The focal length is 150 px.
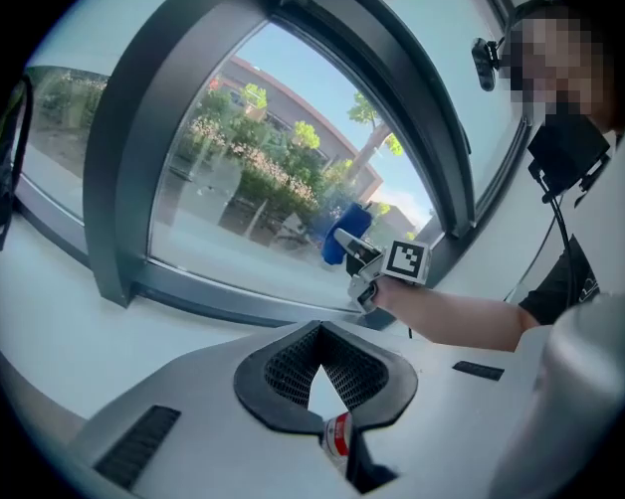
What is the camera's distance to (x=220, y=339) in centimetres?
30.9

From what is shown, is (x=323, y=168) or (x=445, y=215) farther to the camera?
(x=445, y=215)

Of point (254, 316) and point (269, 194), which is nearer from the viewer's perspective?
point (269, 194)

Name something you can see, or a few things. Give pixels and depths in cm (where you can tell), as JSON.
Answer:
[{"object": "cloth", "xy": [351, 221], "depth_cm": 31.6}, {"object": "dark frame post", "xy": [119, 194]}]

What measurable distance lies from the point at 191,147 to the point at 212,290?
0.328 metres

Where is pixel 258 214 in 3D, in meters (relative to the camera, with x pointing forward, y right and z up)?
(0.336, -0.127, 0.083)

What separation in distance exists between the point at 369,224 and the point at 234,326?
1.418 ft

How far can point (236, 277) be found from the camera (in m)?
0.402

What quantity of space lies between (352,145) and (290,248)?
0.303 metres

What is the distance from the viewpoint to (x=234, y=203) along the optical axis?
30.4 cm

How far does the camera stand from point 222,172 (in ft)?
0.847

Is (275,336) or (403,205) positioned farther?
(403,205)

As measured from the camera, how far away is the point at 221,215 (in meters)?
0.309

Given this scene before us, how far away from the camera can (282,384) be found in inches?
2.55

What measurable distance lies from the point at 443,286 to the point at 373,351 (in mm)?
703

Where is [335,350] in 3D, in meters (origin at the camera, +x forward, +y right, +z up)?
(0.085, 0.015, -0.065)

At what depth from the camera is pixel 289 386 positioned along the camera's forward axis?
0.069m

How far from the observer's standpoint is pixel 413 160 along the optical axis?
318 millimetres
